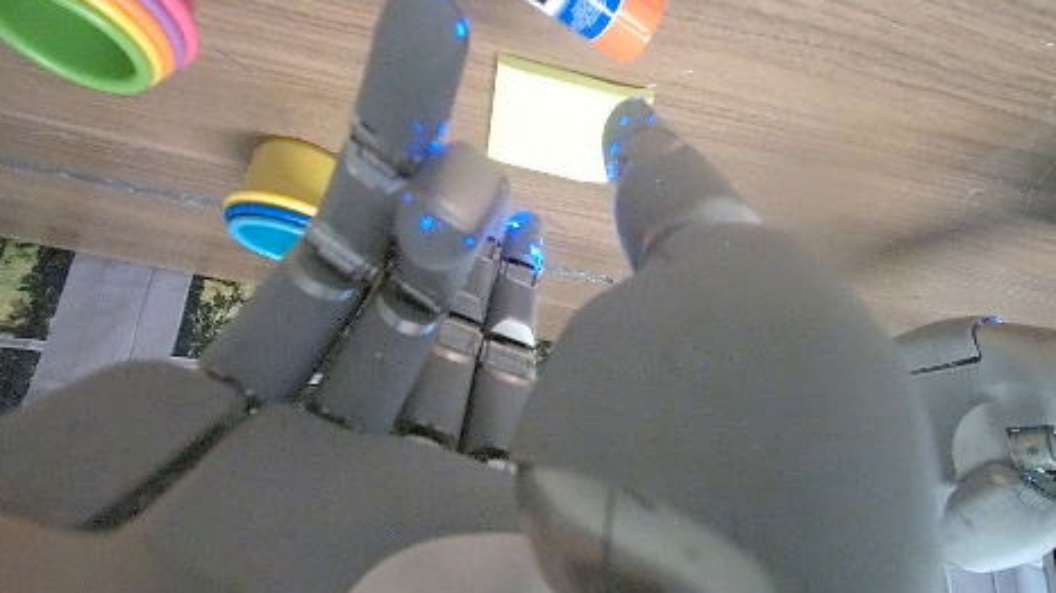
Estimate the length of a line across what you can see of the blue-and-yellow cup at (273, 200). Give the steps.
Physical size ~ 8.2 cm
Edge pixels: (246, 246), (308, 143)
Size in the image = sqrt((308 - 246)**2 + (246 - 143)**2) = 120 px
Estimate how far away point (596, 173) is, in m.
0.305
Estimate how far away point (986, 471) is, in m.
0.275
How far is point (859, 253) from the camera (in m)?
0.352
